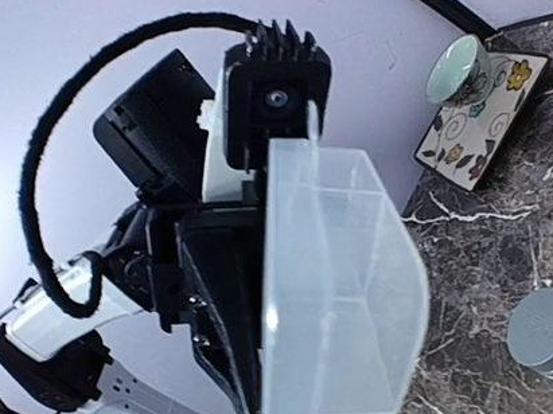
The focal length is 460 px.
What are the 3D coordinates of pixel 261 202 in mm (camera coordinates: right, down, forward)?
(-6, -2, 201)

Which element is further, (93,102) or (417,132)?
(417,132)

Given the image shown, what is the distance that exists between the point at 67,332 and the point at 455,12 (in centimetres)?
74.5

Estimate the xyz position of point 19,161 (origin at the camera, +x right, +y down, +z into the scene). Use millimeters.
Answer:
(-411, -78, 660)

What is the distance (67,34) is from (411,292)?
2.420ft

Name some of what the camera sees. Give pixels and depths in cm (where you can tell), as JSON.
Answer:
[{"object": "cup", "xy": [460, 66]}, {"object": "box", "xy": [337, 297], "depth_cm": 5.8}]

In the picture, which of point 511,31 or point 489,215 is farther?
point 511,31

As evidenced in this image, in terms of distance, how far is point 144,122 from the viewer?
0.239m

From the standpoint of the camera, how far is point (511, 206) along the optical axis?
47.1 cm

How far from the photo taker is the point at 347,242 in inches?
2.70

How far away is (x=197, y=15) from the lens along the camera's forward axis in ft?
0.551

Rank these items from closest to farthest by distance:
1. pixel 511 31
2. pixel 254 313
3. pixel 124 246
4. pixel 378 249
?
1. pixel 378 249
2. pixel 254 313
3. pixel 124 246
4. pixel 511 31

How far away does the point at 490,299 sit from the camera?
439 mm

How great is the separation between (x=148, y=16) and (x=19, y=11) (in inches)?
8.62

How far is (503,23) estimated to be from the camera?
2.244ft

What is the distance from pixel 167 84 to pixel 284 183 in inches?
6.75

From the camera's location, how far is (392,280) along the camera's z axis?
0.062 metres

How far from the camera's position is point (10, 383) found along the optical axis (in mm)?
697
